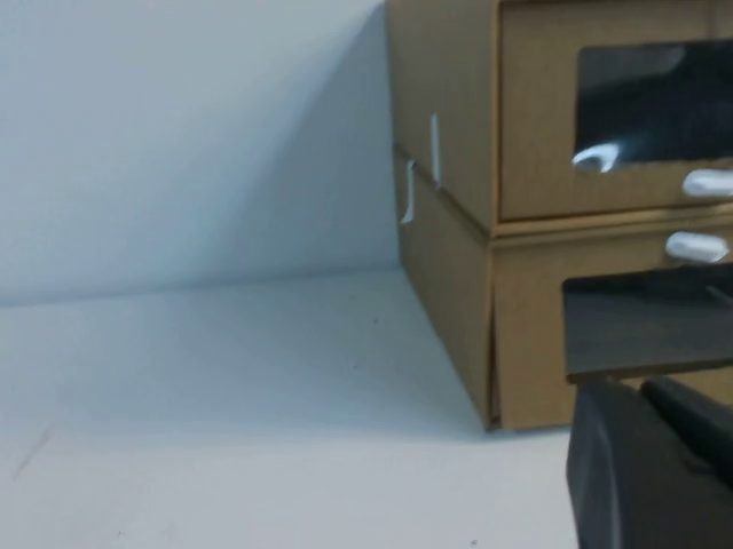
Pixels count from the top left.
Calculate the distance from the point at (202, 504) to the point at (173, 221). Answer in centimetres. A rough figure will do. Leave out the unit.
Answer: 38
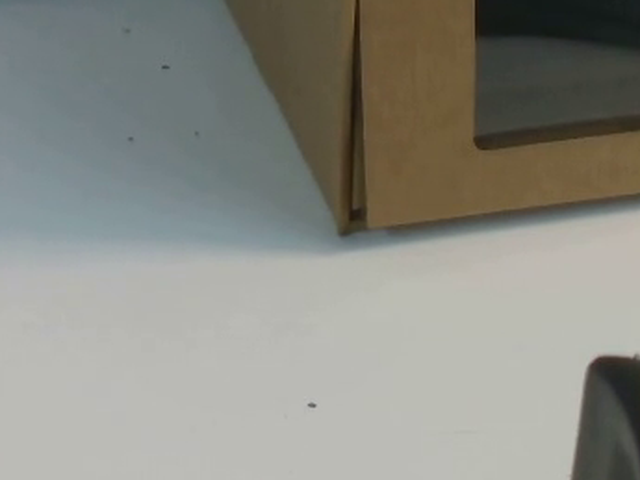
Calculate the distance from the point at (279, 401) to the point at (71, 247). Answer in centimetres. A rough figure will do. Leave out the unit.
Answer: 13
